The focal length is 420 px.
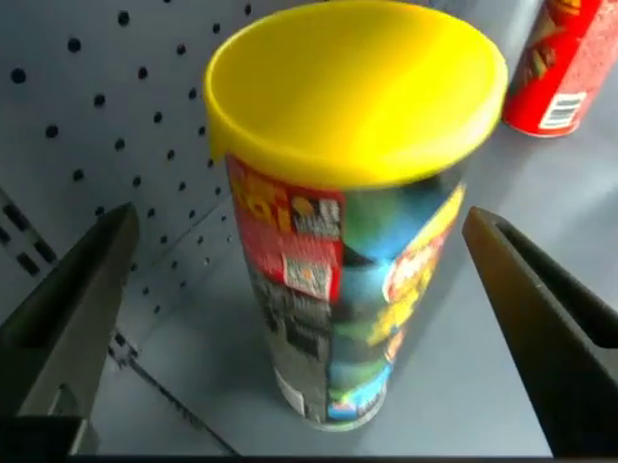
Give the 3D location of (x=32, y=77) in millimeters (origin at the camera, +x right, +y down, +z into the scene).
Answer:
(-114, -64, 166)

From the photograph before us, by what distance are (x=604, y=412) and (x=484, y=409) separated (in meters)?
0.194

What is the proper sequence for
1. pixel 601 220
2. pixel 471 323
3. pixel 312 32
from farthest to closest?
pixel 601 220, pixel 471 323, pixel 312 32

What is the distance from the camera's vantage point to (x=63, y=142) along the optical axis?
7.24 inches

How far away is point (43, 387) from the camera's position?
0.068 m

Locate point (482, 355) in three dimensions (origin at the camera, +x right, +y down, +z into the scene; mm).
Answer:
(108, 79, 273)

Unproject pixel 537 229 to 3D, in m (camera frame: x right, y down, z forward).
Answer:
(0.174, -0.001, 0.338)

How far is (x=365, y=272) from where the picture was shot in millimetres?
114

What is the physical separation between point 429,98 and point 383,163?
2.2 centimetres

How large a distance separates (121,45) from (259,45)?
11.7cm

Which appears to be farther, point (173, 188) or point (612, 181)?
point (612, 181)

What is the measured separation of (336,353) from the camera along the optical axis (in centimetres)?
15.4

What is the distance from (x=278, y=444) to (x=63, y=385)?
0.195 meters

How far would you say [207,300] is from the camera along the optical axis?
304 millimetres

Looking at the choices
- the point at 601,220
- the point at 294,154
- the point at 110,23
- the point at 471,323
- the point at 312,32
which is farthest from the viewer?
the point at 601,220

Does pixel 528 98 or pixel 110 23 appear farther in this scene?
pixel 528 98

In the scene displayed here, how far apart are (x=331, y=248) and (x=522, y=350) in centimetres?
5.1

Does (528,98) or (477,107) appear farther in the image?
(528,98)

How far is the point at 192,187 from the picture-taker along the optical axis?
0.262 meters

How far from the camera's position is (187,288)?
0.987 feet

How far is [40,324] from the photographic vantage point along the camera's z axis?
0.263ft

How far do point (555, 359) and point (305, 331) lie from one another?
0.075 metres

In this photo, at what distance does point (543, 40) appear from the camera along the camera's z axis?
350 millimetres
